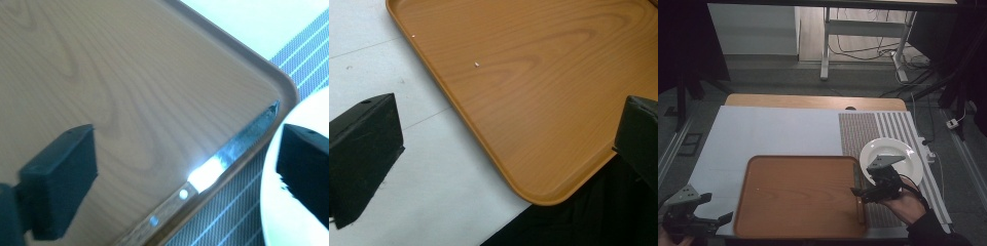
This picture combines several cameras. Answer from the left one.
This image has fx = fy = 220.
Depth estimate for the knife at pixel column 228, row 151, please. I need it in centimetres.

18.0 cm

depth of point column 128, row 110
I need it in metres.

0.203 m

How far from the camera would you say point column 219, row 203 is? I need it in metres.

0.167 m

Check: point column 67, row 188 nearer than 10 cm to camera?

yes

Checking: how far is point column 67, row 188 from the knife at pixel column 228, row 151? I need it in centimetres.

13.7 cm

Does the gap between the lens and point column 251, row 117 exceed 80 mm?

yes

